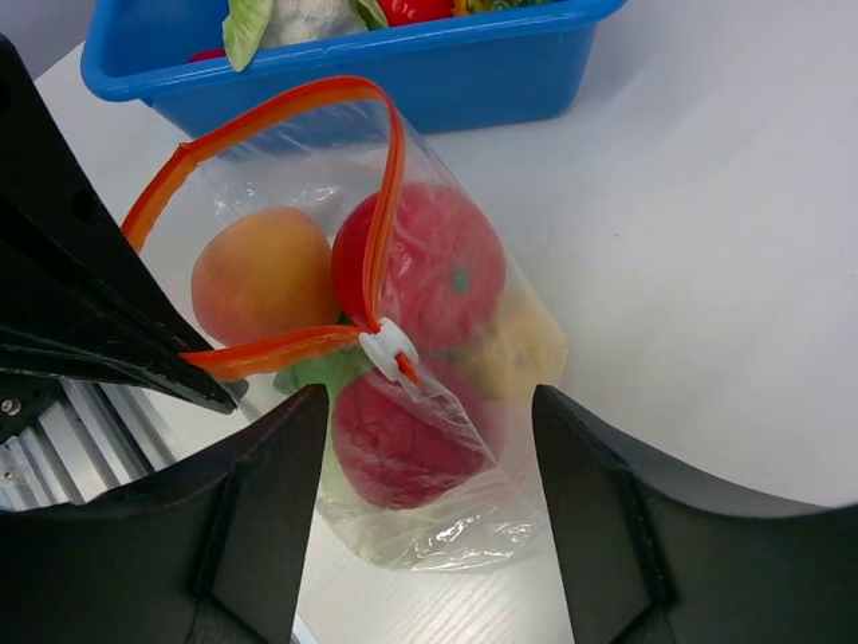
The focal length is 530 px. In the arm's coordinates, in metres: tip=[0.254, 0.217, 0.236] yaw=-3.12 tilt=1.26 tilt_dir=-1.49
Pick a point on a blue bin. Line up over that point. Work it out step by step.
Blue bin: pixel (496, 67)
Going straight down, the gripper lands at: (494, 478)
Offset right in the image ≈ 0.024 m
Offset up in the image ≈ 0.269 m
Image right, in the arm's axes = (cos(yaw), sin(yaw)) = (cos(-3.12), sin(-3.12)) = (-1.000, -0.022)
Image up, in the arm's axes = (-sin(yaw), cos(yaw)) = (0.022, -1.000)
Move = offset right * image right + offset up * image up = 0.024 * (-1.000, -0.022) + 0.269 * (0.022, -1.000) = (-0.018, -0.270) m
Goal = tip + move = (0.254, 0.217) + (-0.018, -0.270) = (0.236, -0.053) m
Length of the move = sqrt((-0.018)^2 + (-0.270)^2) = 0.271 m
Lined up to begin with (within 0.02 m)? 0.271 >= 0.02, so no
